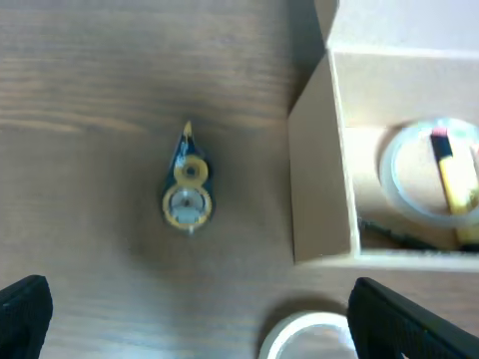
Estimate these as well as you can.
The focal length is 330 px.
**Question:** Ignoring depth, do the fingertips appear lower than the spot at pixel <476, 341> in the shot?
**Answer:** No.

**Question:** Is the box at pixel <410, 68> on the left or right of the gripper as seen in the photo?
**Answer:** Right, judging by the image.

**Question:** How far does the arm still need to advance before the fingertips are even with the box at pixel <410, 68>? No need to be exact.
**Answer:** Approximately 17cm.

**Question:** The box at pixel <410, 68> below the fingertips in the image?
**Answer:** No.

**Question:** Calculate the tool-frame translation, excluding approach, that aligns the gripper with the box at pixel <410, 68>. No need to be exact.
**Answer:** Go 15cm right and 4cm up.

